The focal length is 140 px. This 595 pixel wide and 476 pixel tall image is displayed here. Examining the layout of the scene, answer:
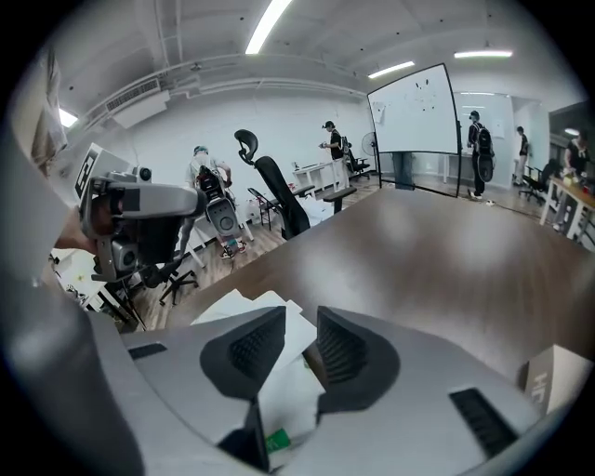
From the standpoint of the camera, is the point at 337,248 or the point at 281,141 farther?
the point at 281,141

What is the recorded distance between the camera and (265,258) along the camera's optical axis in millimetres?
306

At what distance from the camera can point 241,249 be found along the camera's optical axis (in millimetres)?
2005

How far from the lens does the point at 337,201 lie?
2.765 feet

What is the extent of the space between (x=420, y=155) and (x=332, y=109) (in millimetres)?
2906

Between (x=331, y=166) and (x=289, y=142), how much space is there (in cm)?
118.2

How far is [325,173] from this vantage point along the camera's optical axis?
12.134 ft

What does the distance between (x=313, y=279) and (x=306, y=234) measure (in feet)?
0.491

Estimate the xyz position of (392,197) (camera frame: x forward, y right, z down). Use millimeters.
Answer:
(412, 307, -138)

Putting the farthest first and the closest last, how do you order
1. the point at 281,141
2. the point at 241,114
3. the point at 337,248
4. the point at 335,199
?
the point at 281,141, the point at 241,114, the point at 335,199, the point at 337,248

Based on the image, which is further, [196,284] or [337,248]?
[196,284]

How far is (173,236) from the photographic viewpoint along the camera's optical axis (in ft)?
0.420

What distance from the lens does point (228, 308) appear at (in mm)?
154

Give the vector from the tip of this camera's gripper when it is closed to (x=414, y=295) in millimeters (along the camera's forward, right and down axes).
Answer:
(37, 151, 19)

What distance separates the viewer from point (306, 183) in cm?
351.8

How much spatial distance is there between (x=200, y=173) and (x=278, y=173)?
3.937 feet

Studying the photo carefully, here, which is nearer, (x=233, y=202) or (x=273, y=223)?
(x=233, y=202)

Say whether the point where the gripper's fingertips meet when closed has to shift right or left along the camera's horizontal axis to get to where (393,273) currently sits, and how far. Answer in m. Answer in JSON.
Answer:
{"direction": "right", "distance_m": 0.144}

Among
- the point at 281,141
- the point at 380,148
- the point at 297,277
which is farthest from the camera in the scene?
the point at 281,141

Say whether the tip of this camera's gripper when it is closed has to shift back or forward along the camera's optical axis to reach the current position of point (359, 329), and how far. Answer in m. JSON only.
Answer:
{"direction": "back", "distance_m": 0.040}

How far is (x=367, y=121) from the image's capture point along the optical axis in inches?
152.89

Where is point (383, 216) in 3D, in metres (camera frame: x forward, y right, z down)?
(0.329, 0.212, -0.058)

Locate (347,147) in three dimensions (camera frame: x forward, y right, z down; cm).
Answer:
(281.1, 106.0, -210.0)

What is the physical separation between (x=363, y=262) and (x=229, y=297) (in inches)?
8.36

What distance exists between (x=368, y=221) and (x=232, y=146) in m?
3.168

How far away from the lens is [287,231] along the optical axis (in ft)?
3.421

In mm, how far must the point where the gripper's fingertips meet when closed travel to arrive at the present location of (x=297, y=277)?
128
